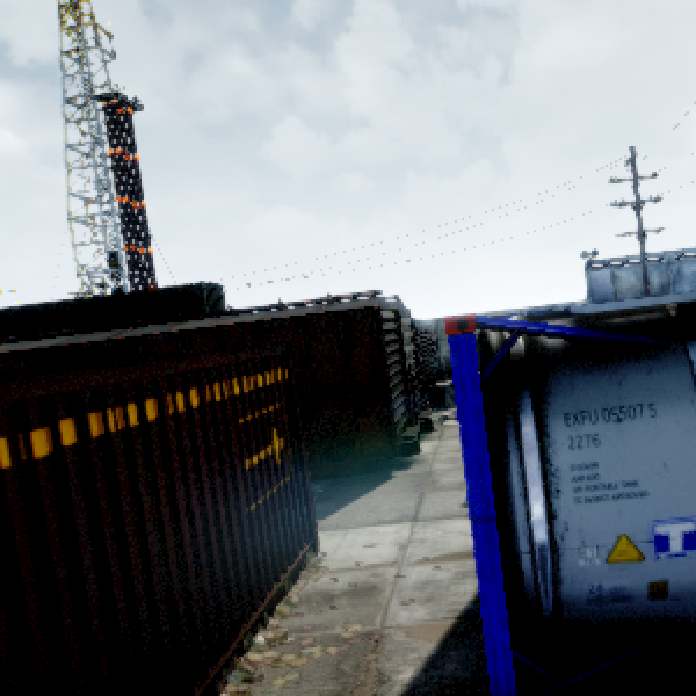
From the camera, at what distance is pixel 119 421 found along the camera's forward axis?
5.57 m

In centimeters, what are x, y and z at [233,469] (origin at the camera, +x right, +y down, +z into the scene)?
(-115, 127, 771)

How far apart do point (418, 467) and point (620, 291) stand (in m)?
39.9

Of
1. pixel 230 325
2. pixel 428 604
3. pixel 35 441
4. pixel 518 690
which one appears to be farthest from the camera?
pixel 230 325

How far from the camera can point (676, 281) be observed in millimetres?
50144

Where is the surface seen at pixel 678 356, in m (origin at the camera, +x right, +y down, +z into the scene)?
(2.49, 0.07, 5.35)

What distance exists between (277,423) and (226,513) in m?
2.22

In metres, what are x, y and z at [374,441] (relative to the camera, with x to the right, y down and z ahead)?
(0.60, 2.01, 15.55)

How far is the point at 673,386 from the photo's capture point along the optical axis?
17.2 feet

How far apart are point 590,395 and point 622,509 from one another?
2.83 feet

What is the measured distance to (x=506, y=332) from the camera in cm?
598

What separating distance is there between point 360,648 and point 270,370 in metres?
3.73

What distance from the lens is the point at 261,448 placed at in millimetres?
8659

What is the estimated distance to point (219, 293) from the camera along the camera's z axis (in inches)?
1359

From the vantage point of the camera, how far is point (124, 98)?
65959mm

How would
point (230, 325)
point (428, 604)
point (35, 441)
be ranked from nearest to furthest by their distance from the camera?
1. point (35, 441)
2. point (428, 604)
3. point (230, 325)

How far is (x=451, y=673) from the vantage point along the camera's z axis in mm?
6177

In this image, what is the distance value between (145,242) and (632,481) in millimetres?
66737

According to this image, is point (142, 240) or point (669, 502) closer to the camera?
point (669, 502)

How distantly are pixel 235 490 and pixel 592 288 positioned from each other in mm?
47456

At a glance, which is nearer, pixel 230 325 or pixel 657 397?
pixel 657 397

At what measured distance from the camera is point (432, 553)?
9607mm

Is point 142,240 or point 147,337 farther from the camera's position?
point 142,240
